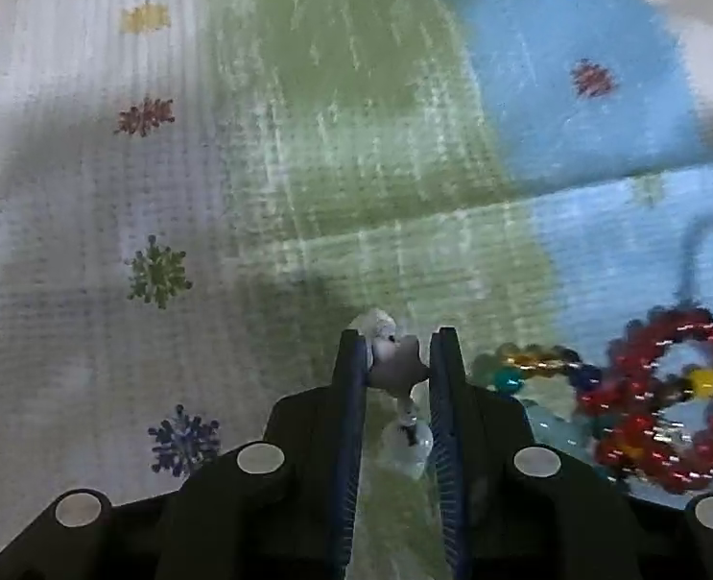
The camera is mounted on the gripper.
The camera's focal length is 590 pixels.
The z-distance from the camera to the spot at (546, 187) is 21.7 cm.
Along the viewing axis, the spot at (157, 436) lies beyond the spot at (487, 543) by 9.9 cm.
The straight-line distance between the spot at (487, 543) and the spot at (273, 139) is 16.9 cm.
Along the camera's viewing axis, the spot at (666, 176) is 22.7 cm out.
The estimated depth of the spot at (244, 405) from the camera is 17.4 cm.
